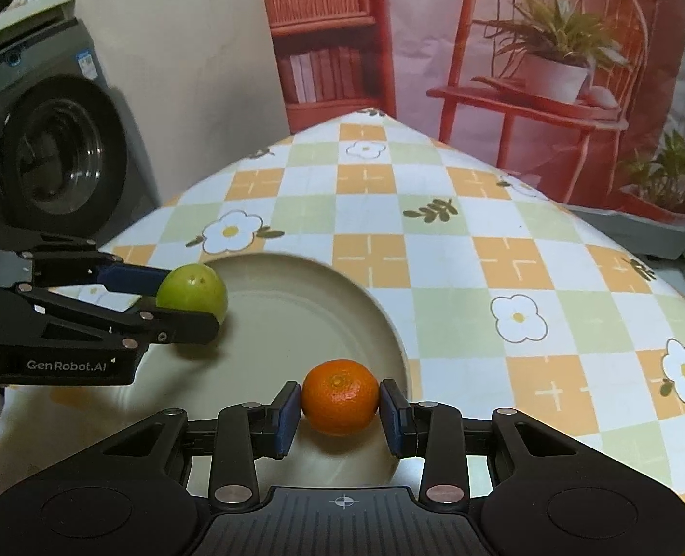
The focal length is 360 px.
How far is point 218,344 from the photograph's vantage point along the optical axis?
8.50 inches

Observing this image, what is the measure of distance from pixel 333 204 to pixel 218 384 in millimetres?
183

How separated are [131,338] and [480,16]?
2.211ft

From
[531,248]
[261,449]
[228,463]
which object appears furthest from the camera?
[531,248]

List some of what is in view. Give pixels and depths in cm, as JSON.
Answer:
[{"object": "small orange mandarin", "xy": [340, 398], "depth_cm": 13.1}, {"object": "washing machine", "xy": [52, 160], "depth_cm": 78.4}, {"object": "green fruit", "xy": [192, 289], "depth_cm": 18.9}]

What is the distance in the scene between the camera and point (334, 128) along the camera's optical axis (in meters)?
0.426

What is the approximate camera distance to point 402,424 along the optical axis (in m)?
0.097

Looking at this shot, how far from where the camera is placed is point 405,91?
1.971 ft

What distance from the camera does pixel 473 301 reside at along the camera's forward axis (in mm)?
232

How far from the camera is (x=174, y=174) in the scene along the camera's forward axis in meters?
1.125

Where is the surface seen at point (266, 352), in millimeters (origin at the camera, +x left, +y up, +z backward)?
(46, -44, -211)

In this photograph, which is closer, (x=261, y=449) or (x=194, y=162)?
(x=261, y=449)

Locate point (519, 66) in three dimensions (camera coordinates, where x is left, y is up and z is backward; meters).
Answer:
(-0.327, 0.400, -0.527)

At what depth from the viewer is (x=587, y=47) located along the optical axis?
1.486 ft

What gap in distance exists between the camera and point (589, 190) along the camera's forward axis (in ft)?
2.256

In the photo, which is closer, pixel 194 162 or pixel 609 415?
pixel 609 415

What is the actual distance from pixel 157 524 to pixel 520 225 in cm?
31.4

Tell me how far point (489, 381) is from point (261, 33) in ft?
3.113
